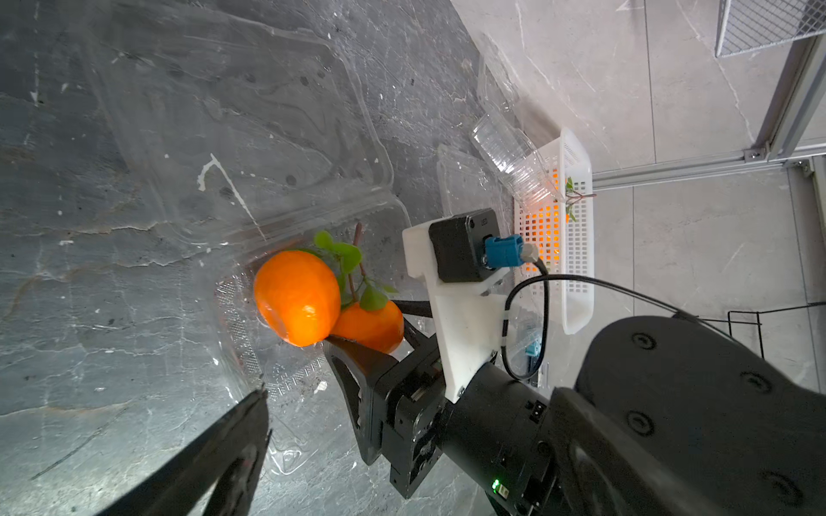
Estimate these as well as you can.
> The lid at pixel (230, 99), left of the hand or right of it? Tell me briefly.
Left, that's it.
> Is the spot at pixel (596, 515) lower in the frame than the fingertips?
Yes.
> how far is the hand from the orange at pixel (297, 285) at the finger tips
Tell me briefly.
About 4.7 inches.
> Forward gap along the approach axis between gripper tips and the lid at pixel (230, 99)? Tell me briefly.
6.7 inches from the fingertips.
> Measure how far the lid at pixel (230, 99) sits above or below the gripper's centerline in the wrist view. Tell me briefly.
Approximately 3.3 inches up.
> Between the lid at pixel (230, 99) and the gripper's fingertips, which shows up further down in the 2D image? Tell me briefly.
In the 2D image, the gripper's fingertips appear further down.
